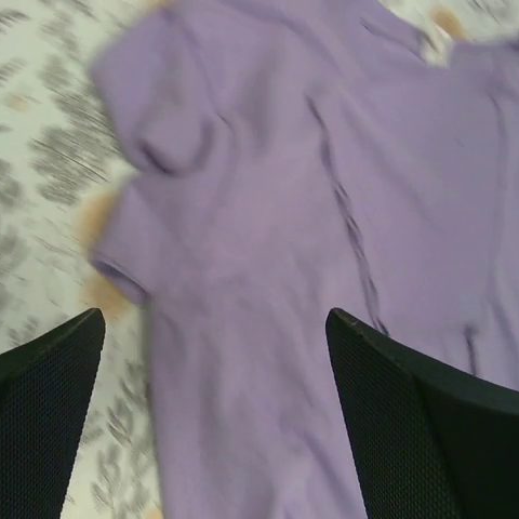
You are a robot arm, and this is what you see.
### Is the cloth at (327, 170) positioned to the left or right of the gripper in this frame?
right

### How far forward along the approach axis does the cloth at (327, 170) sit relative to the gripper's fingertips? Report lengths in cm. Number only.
17

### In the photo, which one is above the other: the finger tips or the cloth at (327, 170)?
the cloth at (327, 170)

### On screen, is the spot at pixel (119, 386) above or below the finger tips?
below

